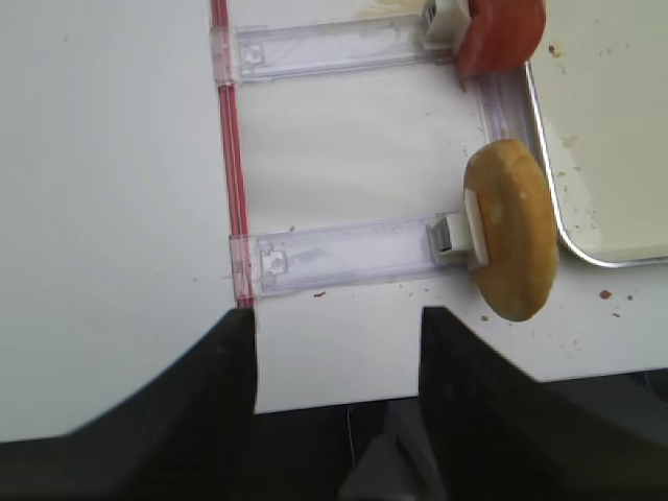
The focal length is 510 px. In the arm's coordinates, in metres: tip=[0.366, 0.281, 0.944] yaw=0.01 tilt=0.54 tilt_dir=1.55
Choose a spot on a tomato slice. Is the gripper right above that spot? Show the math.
Tomato slice: at (506, 28)
Where the gripper would land: (327, 325)
Offset right in the image: about 0.099 m
Offset up in the image: about 0.162 m
Image right, in the arm's axes = (cos(yaw), sin(yaw)) = (cos(0.01), sin(0.01)) = (1.000, 0.010)
Image up, in the arm's axes = (-sin(yaw), cos(yaw)) = (-0.010, 1.000)
Move = offset right * image right + offset up * image up = 0.099 * (1.000, 0.010) + 0.162 * (-0.010, 1.000) = (0.097, 0.163) m
Goal = tip + move = (0.366, 0.281) + (0.097, 0.163) = (0.463, 0.444) m
Length of the move = sqrt(0.097^2 + 0.163^2) = 0.190 m
Lined up (within 0.02 m)? 0.190 >= 0.02, so no
